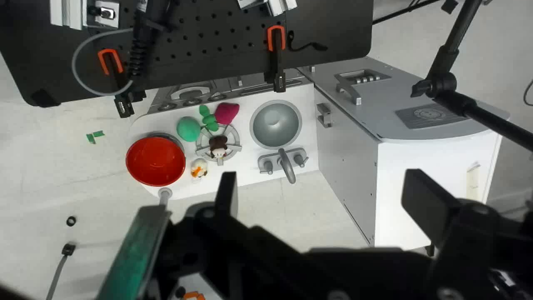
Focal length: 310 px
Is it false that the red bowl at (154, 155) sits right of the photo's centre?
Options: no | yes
yes
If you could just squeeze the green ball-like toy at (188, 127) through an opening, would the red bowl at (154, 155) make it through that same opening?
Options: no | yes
no
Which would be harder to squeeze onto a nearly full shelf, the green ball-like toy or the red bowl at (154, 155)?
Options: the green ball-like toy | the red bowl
the red bowl
